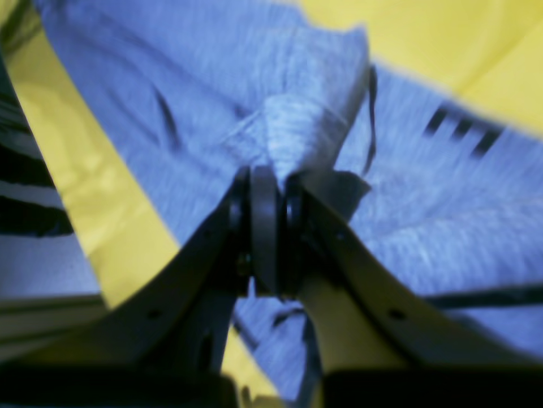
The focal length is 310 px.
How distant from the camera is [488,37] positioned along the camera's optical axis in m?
0.191

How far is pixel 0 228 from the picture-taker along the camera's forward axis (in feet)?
3.401

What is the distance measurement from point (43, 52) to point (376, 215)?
0.425m

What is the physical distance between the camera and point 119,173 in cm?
28.5

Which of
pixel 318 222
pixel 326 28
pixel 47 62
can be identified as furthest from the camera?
pixel 47 62

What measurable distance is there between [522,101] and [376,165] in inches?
3.44

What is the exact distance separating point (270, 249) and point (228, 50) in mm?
228

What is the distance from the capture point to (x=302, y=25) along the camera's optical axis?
9.62 inches

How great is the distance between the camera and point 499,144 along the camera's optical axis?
17.7cm

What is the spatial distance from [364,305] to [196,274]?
37 millimetres

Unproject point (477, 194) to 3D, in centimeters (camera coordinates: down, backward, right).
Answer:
(-0.6, -17.7, 11.8)

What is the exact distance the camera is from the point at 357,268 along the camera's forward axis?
73 millimetres

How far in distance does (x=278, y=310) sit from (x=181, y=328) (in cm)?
15.8

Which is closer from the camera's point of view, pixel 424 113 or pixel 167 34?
pixel 424 113

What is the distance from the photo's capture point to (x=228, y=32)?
270mm

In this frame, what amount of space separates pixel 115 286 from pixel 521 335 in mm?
277

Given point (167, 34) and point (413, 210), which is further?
point (167, 34)

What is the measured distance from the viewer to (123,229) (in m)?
0.269

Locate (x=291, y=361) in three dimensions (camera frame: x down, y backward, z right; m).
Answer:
(0.100, -0.196, 0.013)

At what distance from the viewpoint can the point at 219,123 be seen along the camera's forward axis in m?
0.255

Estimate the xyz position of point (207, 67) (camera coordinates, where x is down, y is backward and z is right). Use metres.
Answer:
(-0.119, -0.271, -0.056)

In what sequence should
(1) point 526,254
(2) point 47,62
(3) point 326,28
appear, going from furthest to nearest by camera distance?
(2) point 47,62 → (3) point 326,28 → (1) point 526,254

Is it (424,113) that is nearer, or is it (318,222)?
(318,222)
